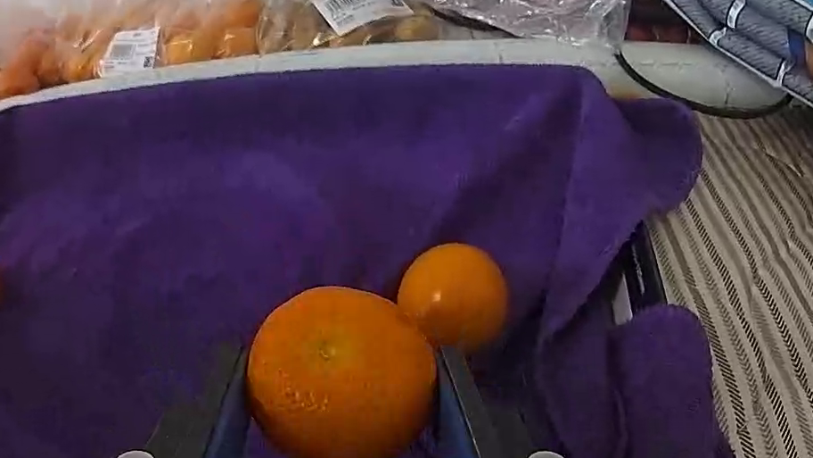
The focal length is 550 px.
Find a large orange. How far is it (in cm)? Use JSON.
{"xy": [341, 371], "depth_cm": 10.3}
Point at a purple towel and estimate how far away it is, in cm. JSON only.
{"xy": [143, 222], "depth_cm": 23.4}
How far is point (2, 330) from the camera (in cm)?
19.9
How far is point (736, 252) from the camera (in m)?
0.17
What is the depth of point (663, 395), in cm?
11.2
